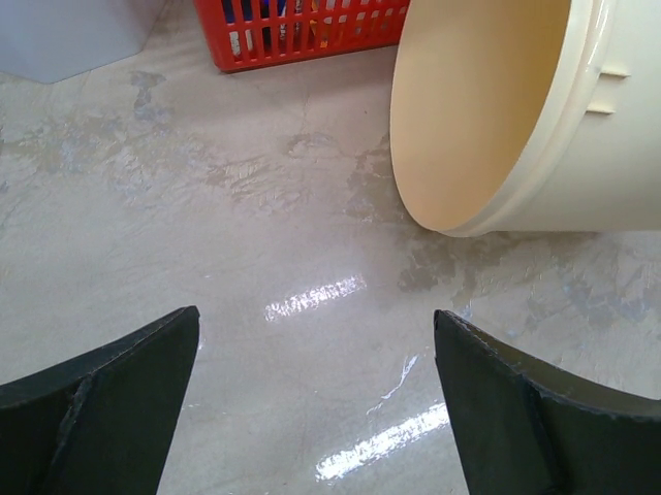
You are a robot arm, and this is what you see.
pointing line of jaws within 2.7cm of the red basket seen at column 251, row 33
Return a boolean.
False
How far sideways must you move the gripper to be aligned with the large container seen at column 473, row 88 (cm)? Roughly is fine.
Roughly 12cm right.
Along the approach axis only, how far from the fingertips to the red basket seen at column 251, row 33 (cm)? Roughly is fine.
About 30cm along the axis.
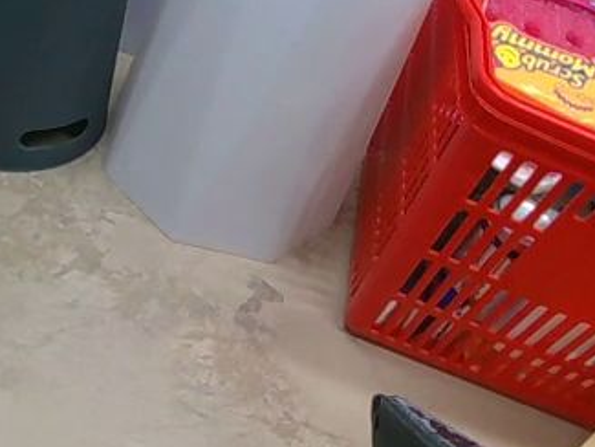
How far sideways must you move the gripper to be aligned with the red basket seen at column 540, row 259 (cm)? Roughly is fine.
Roughly 23cm right.
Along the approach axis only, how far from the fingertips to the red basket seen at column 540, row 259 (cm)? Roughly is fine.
About 23cm along the axis.
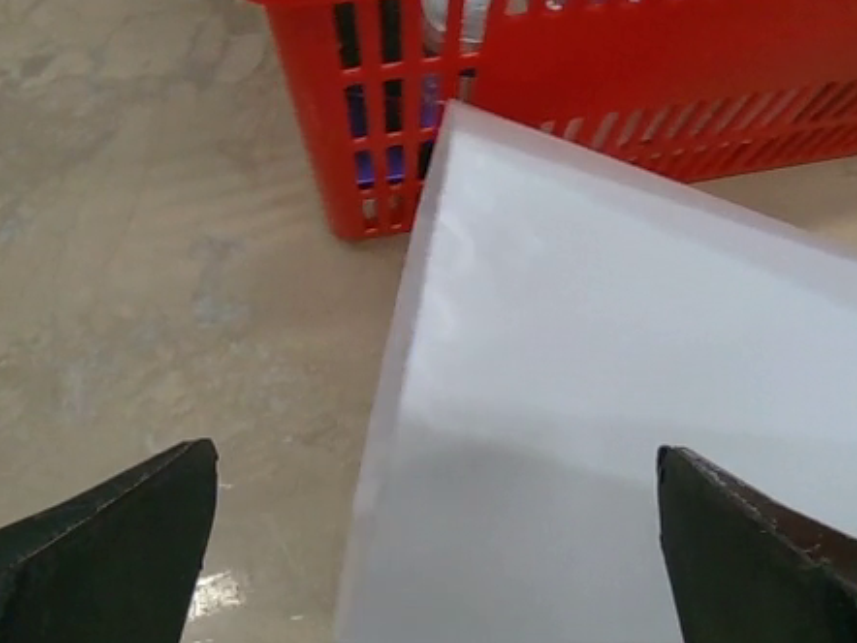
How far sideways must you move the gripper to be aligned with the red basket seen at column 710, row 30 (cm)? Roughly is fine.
Roughly 11cm right.
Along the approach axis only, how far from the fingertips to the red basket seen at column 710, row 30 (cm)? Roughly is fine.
About 22cm along the axis.
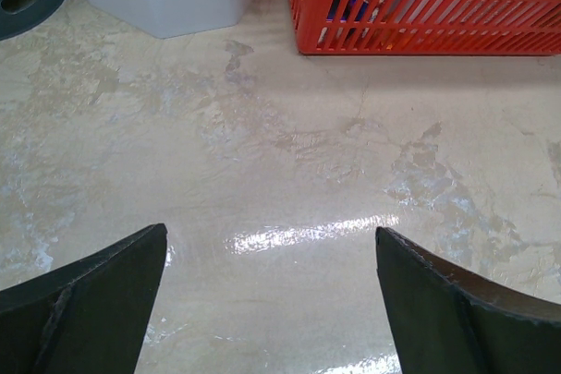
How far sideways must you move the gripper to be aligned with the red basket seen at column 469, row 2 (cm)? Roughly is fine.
Roughly 19cm right.
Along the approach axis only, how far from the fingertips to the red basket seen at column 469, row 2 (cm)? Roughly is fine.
About 28cm along the axis.
